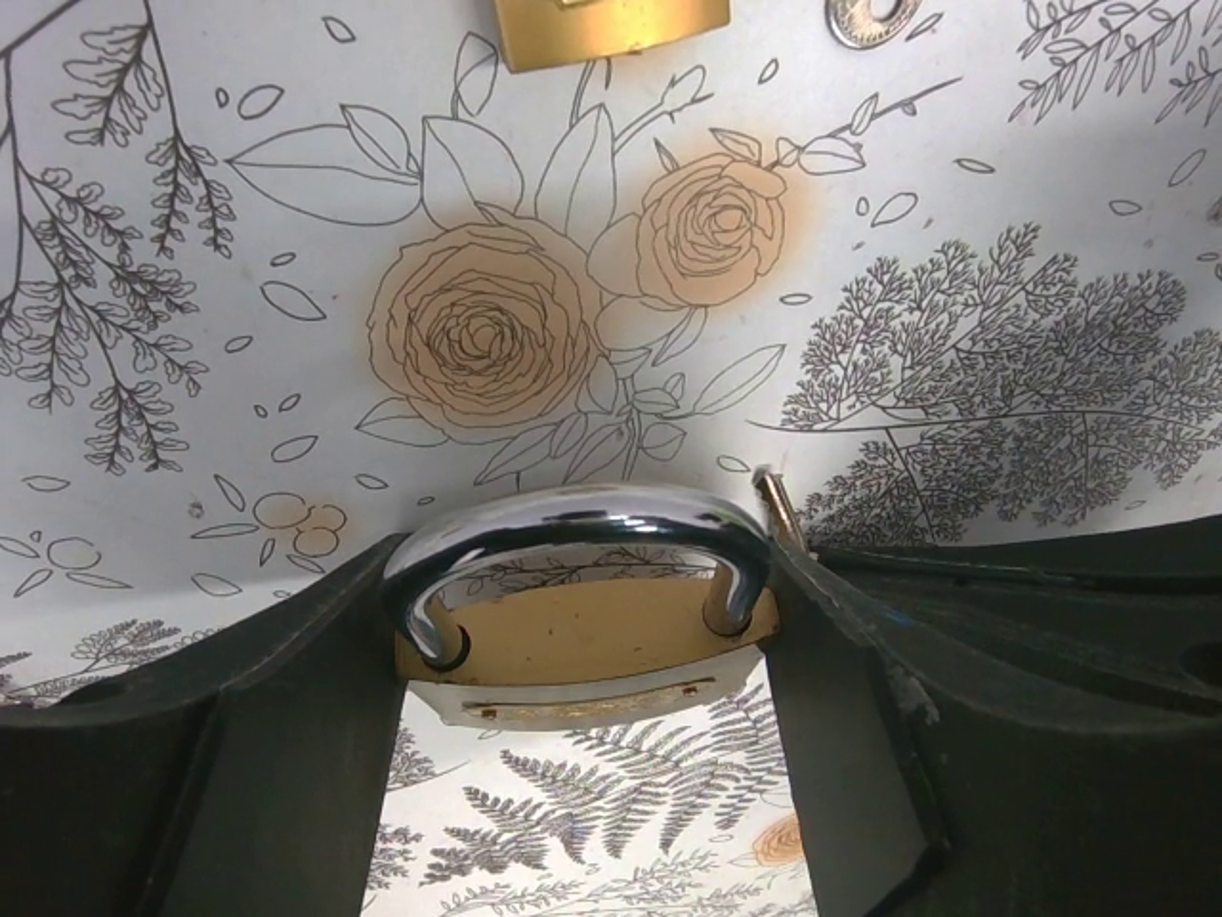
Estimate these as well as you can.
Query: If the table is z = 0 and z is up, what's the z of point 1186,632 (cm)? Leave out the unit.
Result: 5.9
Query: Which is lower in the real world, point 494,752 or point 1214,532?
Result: point 494,752
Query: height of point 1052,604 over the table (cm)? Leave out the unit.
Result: 4.3
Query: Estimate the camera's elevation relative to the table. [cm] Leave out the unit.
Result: 11.5
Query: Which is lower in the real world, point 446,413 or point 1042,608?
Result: point 446,413
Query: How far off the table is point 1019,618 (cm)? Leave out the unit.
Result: 4.3
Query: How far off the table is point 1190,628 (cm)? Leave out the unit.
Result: 5.8
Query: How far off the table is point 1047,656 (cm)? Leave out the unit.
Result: 5.1
